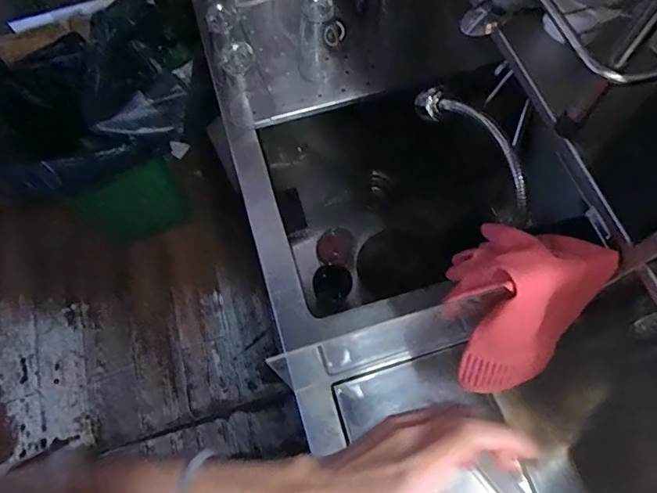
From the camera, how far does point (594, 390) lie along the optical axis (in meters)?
0.670

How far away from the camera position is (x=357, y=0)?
0.931 meters

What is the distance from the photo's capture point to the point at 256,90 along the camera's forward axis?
2.913 feet

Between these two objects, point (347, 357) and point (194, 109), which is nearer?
point (347, 357)

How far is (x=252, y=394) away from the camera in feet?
4.688

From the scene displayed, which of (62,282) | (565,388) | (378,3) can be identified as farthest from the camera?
(62,282)

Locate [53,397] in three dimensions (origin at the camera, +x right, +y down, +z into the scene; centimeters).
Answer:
(-84.3, 46.2, 143.4)

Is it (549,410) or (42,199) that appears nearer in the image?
(549,410)

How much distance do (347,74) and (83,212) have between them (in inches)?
48.70

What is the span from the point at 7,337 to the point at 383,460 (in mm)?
1608

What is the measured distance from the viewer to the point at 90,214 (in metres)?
1.706

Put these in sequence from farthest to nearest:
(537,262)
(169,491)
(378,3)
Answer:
(378,3), (537,262), (169,491)

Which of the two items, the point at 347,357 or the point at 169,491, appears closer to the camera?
the point at 169,491

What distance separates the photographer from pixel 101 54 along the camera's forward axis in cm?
133.5

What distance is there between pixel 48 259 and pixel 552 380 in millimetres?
1614

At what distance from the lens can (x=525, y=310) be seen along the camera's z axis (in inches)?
17.03

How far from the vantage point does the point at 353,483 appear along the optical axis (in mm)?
314

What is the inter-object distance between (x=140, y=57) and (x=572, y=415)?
139.0cm

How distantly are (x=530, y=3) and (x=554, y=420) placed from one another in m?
0.562

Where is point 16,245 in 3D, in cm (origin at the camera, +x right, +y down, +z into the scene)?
(-109.0, -0.4, 163.2)

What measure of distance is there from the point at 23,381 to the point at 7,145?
790mm

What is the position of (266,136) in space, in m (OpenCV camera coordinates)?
(-0.165, -0.292, 1.244)

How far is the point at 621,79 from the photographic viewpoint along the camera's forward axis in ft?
1.257
